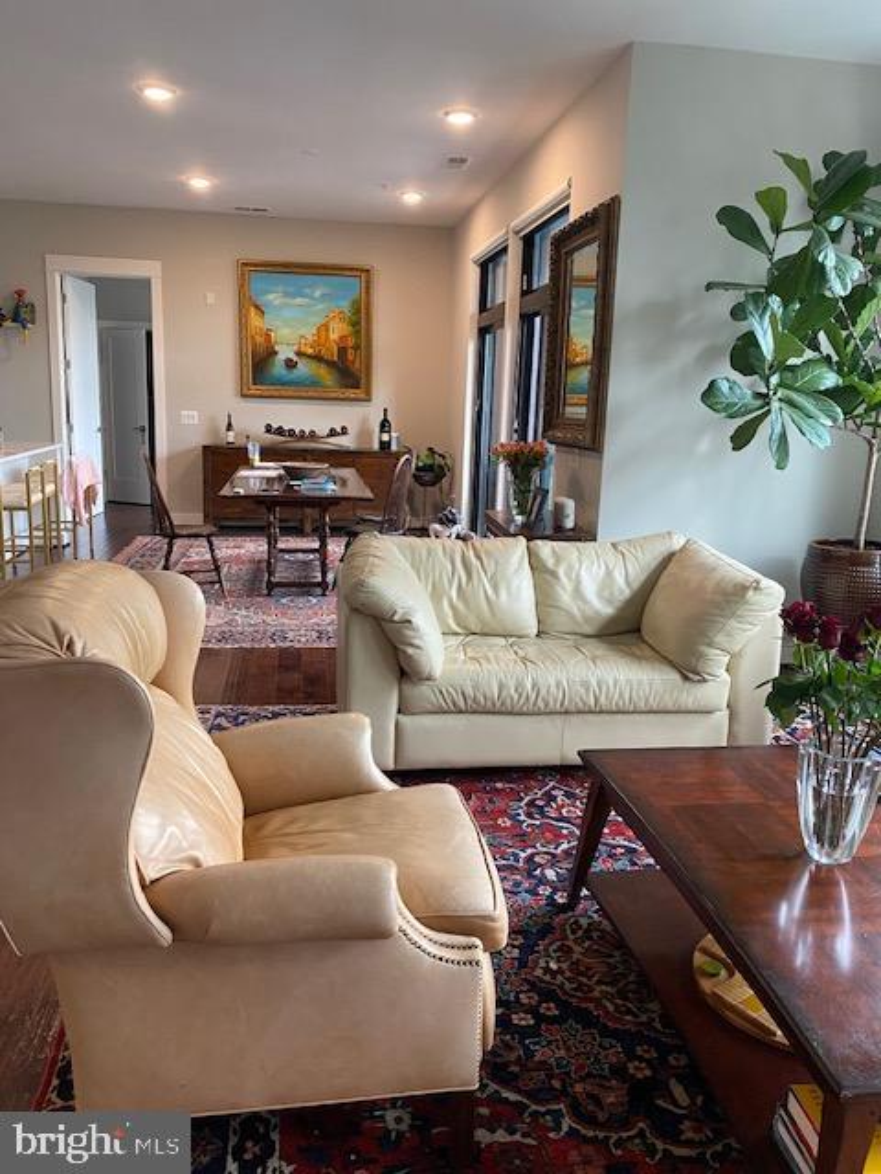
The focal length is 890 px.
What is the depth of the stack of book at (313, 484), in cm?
588.7
